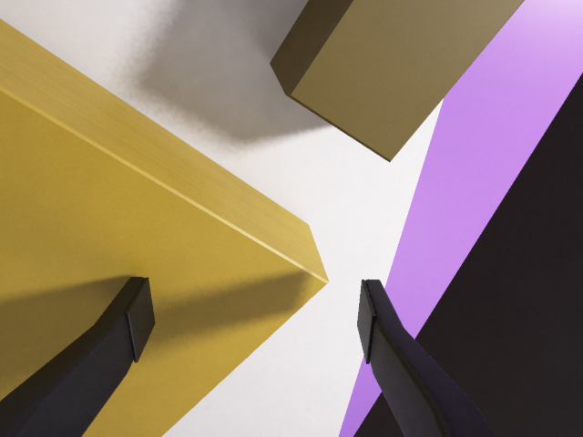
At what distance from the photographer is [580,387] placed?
1.547 ft

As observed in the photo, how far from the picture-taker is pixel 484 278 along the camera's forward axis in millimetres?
636

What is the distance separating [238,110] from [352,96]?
0.056 meters

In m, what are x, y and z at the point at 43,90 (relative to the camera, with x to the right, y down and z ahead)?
(-0.073, -0.038, 0.121)

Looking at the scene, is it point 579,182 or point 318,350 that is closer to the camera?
point 318,350

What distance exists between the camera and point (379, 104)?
0.128 metres

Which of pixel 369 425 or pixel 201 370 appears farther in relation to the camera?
pixel 369 425

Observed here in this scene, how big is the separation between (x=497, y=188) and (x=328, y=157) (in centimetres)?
9.4

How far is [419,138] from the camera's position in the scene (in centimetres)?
18.6

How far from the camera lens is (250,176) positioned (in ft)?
0.597

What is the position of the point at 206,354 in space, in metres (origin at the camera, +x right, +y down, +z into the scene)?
(-0.037, 0.058, 0.177)

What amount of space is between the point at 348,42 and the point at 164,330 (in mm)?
125

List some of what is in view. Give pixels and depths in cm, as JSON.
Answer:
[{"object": "box", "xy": [121, 223], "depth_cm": 13.5}]

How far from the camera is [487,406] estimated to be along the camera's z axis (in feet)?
1.942

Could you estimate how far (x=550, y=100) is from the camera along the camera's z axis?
0.187m

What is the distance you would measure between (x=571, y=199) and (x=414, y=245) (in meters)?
0.412

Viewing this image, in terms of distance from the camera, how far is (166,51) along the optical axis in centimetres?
14.9

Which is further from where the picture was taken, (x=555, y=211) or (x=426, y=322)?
(x=426, y=322)
